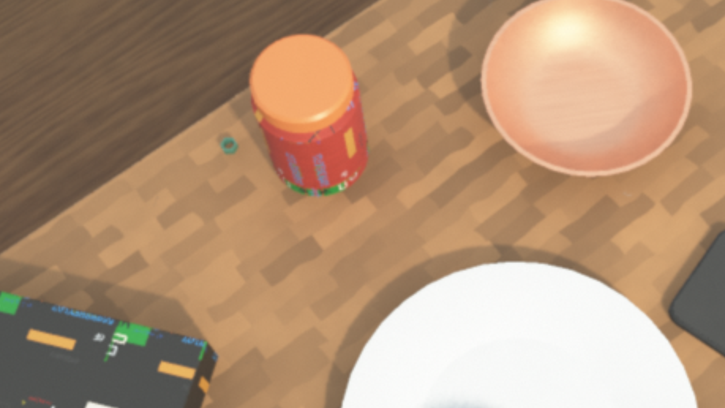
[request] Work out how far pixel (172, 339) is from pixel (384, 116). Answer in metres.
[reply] 0.20
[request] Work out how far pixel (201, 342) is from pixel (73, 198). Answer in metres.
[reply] 0.91
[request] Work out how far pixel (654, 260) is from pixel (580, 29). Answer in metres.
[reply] 0.16
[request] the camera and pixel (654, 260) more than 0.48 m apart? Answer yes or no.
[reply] yes
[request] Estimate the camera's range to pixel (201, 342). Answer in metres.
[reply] 0.60
